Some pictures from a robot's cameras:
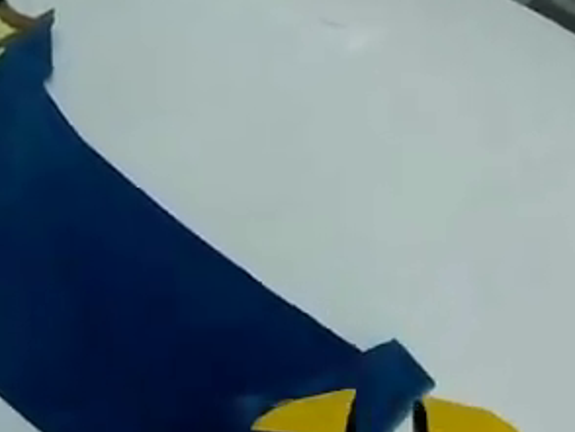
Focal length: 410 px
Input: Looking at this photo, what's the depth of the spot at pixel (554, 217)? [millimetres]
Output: 245
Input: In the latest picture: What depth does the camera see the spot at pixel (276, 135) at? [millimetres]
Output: 249
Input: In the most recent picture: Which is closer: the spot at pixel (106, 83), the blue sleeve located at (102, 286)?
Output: blue sleeve located at (102, 286)
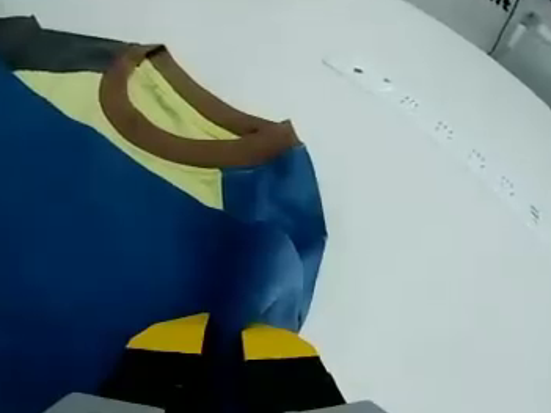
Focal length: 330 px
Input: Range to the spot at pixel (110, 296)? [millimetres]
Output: 113
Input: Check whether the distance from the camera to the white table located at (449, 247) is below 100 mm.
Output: No.
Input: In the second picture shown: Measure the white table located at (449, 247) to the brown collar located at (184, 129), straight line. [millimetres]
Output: 177
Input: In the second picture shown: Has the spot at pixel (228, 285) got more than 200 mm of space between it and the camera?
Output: No.
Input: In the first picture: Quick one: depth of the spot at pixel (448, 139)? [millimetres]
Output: 281
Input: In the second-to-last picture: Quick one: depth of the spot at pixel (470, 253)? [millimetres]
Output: 212
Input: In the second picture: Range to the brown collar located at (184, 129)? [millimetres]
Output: 178
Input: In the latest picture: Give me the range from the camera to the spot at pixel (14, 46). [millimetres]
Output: 182
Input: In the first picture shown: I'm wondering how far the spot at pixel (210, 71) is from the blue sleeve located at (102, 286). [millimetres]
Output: 181
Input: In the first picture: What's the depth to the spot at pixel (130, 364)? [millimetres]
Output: 145
